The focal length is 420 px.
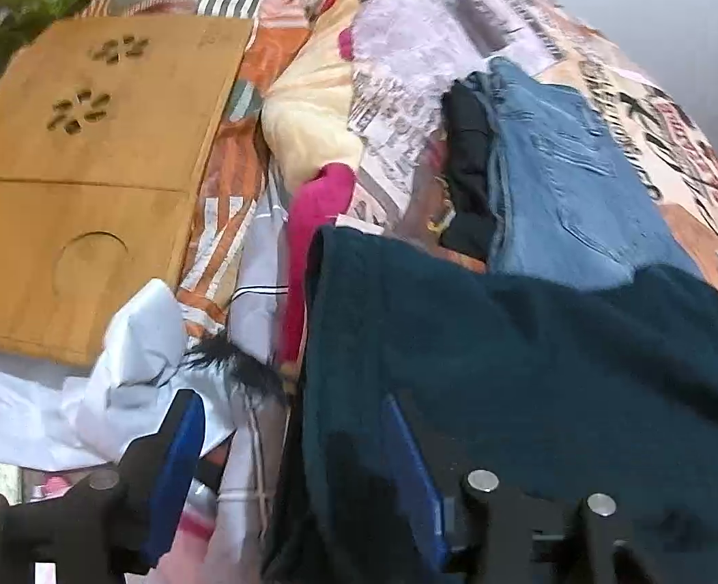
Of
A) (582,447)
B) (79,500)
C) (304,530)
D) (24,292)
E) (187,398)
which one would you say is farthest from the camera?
(24,292)

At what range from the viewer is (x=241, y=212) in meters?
0.37

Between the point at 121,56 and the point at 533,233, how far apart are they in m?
0.49

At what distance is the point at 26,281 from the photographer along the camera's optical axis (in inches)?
9.87

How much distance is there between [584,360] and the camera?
0.23 meters

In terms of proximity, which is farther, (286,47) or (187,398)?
(286,47)

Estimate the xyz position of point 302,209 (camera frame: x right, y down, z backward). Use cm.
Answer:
(-4.0, -6.0, -29.7)

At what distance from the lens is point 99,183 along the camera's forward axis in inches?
12.05

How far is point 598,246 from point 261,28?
588mm

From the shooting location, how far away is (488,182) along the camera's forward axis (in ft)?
1.17

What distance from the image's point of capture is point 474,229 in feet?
1.06

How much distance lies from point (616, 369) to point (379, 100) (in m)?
0.33

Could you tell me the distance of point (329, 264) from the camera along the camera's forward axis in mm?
207

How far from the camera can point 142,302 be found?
243 mm

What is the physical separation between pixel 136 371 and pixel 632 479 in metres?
0.32

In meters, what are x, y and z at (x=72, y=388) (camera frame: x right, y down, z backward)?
(-0.217, 0.076, -0.262)

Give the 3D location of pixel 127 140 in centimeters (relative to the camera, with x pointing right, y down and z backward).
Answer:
(-21.4, -14.6, -33.3)

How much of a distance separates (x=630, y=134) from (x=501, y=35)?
23.1 centimetres

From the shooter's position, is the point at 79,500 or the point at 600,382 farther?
the point at 600,382

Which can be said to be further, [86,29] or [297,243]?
[86,29]

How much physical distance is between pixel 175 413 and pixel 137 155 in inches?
12.62

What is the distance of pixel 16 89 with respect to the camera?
333 mm

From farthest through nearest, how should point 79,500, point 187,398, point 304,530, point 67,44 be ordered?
point 67,44 → point 304,530 → point 187,398 → point 79,500
